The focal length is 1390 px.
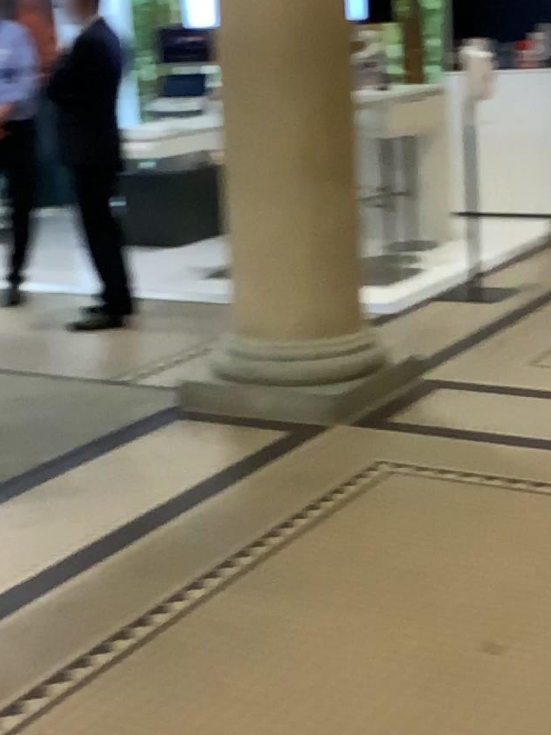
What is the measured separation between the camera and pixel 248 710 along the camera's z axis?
121 inches

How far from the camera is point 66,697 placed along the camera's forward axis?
10.4ft

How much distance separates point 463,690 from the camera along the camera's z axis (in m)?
3.11

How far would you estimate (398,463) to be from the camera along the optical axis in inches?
181

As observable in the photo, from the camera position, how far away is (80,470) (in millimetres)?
4745
